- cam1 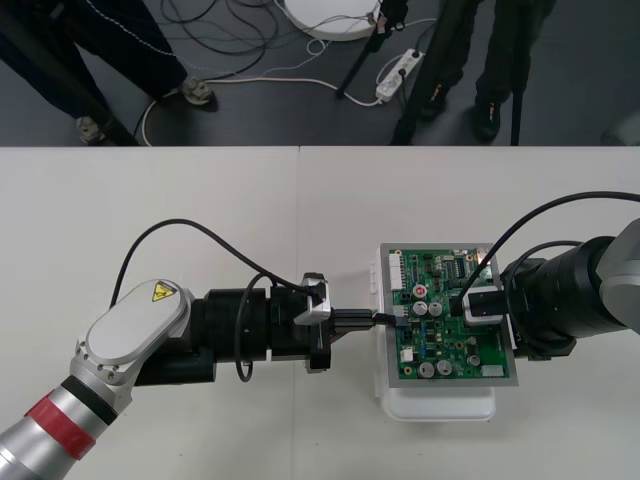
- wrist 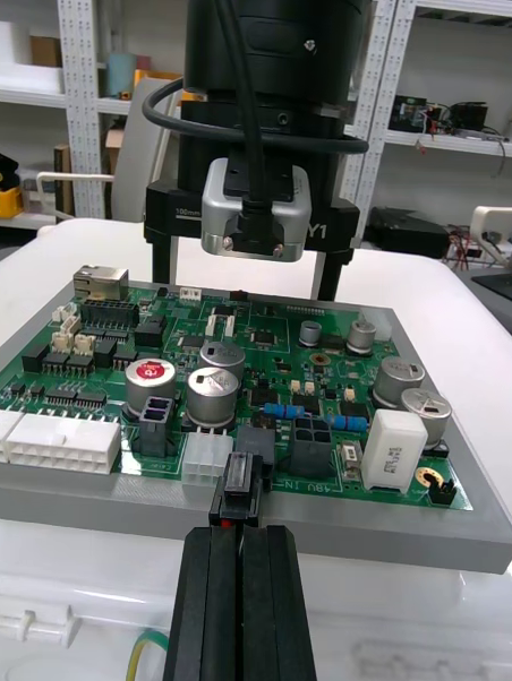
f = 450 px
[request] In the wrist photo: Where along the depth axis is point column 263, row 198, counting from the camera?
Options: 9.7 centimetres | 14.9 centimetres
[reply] 14.9 centimetres
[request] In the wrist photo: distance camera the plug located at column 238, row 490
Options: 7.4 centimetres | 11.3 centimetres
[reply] 11.3 centimetres
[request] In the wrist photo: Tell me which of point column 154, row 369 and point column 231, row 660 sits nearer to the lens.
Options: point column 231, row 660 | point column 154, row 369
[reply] point column 231, row 660
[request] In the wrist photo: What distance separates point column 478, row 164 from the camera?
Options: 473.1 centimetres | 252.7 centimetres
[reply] 252.7 centimetres
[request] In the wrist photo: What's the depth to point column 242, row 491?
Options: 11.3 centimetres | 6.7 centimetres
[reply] 11.3 centimetres
